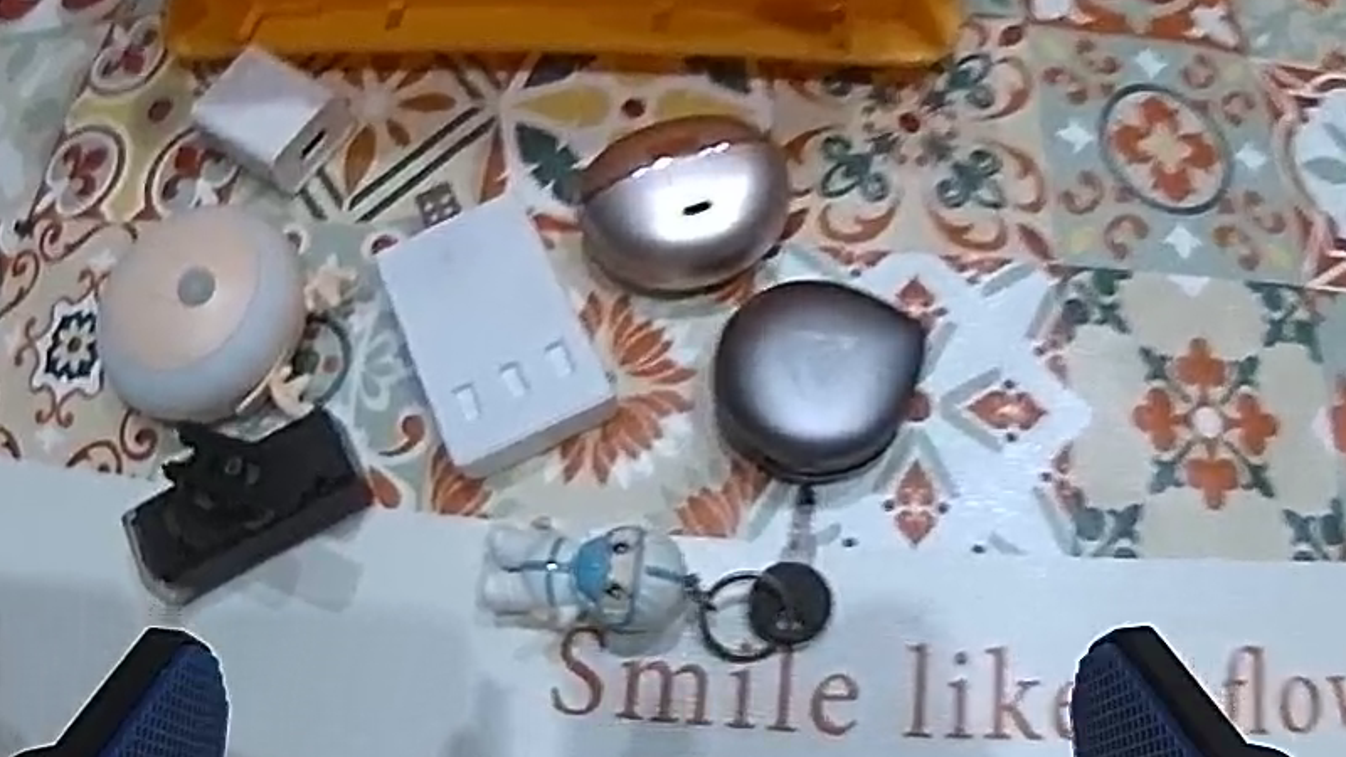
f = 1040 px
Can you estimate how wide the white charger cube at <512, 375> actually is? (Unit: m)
Probably around 0.048 m.

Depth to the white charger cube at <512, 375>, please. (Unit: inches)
Maybe 11.3 in.

